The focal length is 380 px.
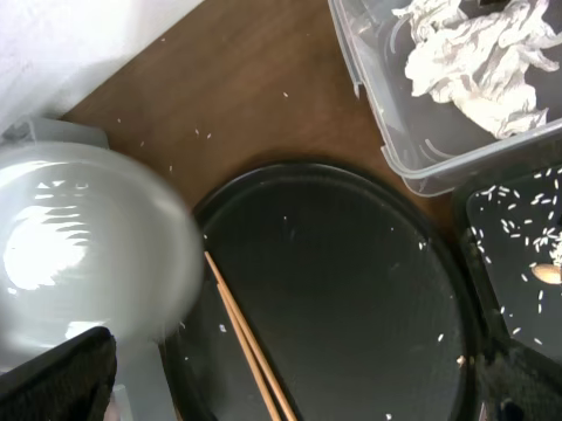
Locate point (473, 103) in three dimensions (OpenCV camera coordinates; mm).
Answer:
(156, -87, 301)

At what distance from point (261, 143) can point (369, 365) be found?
0.258 m

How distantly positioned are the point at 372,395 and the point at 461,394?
0.261 ft

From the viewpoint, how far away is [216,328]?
0.451m

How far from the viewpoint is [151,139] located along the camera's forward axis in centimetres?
51.9

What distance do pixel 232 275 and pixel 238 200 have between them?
0.284 ft

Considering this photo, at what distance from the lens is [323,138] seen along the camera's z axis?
393mm

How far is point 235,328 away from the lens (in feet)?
1.431

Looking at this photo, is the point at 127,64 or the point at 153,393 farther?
the point at 127,64

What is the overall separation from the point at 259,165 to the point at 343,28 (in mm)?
186

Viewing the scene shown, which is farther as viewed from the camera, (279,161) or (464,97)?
(279,161)

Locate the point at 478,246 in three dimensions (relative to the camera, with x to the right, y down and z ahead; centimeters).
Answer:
(16.6, 3.0, 31.3)

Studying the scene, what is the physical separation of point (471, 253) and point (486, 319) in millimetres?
56

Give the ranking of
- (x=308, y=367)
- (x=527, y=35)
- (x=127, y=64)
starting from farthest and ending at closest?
(x=127, y=64) → (x=308, y=367) → (x=527, y=35)

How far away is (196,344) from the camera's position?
1.530ft

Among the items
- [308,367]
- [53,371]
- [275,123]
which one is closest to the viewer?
[53,371]

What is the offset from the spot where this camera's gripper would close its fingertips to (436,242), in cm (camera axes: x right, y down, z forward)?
(13.3, -0.6, 23.3)

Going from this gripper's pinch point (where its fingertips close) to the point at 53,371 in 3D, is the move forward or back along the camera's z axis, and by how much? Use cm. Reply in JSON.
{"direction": "back", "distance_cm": 2.2}

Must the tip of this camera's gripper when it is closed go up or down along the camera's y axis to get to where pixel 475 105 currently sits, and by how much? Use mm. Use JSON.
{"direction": "up", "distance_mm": 119}

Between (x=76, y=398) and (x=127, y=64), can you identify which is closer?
(x=76, y=398)

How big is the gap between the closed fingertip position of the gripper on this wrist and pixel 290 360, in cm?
33.0

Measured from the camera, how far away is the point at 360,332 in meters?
0.363

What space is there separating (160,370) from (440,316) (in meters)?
0.354

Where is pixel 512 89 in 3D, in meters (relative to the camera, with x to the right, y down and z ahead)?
(0.181, -0.095, 0.289)

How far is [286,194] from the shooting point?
16.06 inches

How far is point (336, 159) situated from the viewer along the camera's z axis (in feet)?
1.257

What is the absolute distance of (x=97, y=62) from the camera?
532 mm
